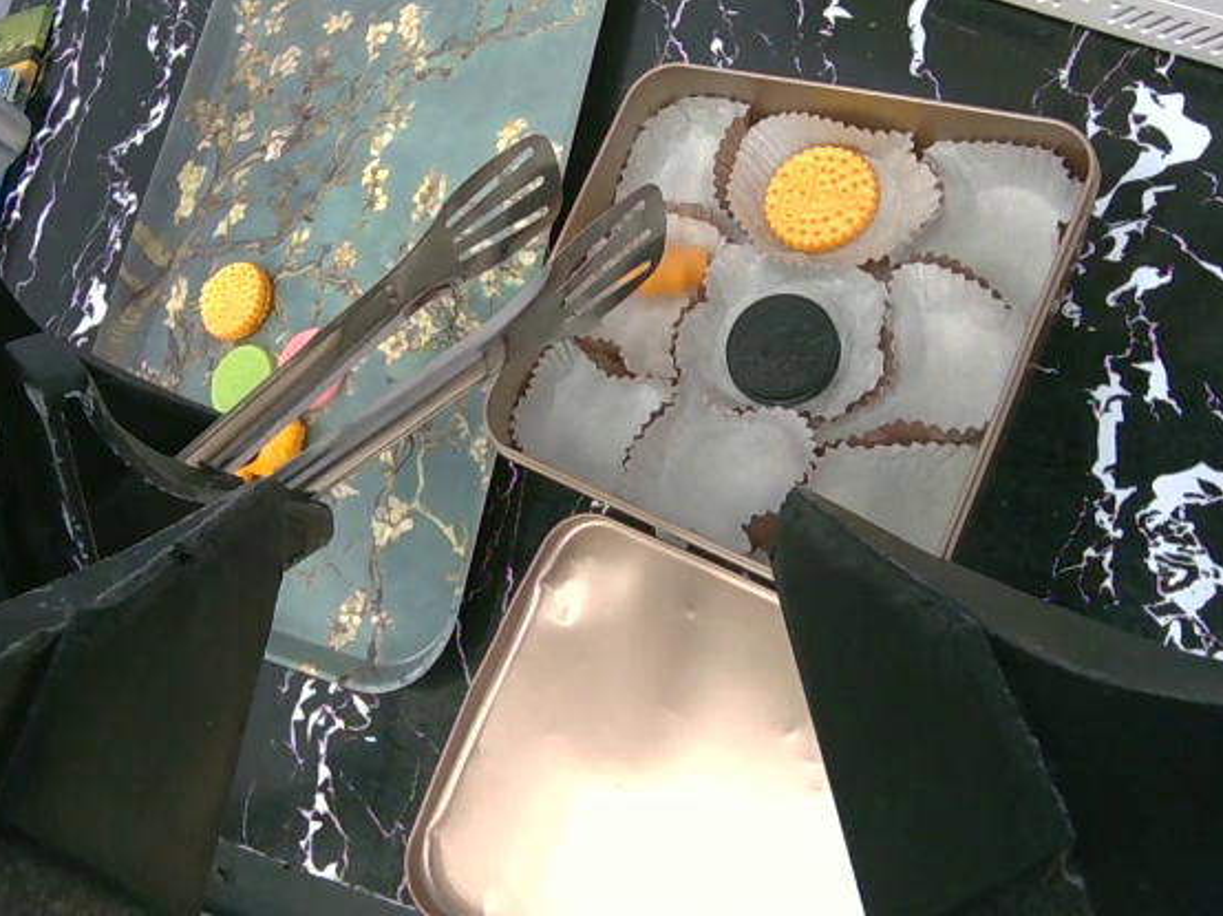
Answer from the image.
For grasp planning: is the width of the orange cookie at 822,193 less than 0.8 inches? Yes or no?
No.

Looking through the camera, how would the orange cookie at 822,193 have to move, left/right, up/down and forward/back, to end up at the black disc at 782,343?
0.8 inches left, then 2.5 inches down, then 0.4 inches back.

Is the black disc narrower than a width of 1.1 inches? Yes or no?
No.

